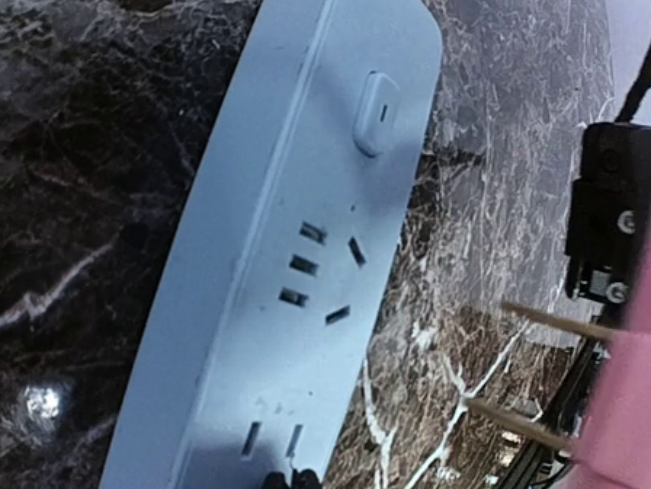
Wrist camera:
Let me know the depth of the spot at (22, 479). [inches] Roughly 3.2 in.
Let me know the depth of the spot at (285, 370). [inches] Roughly 3.7 in.
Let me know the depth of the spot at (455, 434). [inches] Roughly 9.2 in.
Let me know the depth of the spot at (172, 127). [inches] Roughly 3.9 in.
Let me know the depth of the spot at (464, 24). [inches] Roughly 7.5 in.
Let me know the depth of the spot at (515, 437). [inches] Roughly 12.6 in.
